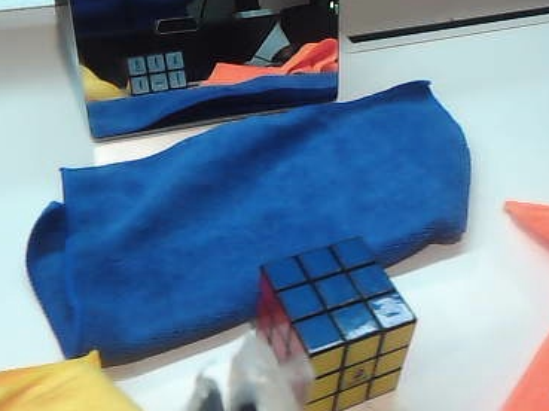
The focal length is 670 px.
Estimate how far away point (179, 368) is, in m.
0.349
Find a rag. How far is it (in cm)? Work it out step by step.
Position in the image: (252, 210)
Edge pixels: (31, 283), (470, 161)
Apparent size = sqrt((470 - 31)^2 + (283 - 161)^2) = 456 px
Actual size ≈ 29.5 cm
Depth = focal length * actual size / apparent size = 670 * 29.5 / 456 = 43.3 cm
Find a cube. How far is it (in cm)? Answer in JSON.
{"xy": [338, 325], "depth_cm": 30.7}
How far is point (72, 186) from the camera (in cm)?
43.5
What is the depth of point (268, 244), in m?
0.409
